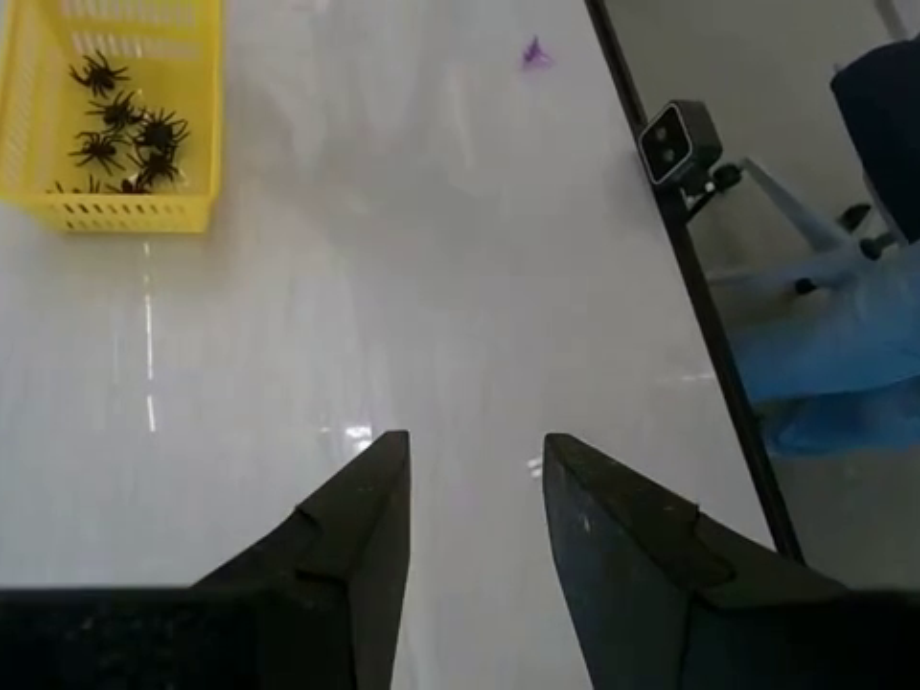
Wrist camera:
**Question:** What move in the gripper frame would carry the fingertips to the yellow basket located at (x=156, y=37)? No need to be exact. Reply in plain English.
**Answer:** Shift 179 mm to the left, 109 mm up and 334 mm forward.

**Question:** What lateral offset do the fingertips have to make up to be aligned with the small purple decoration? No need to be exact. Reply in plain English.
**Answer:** 77 mm to the right.

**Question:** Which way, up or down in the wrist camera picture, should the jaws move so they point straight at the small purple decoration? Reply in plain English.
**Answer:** Camera frame says up.

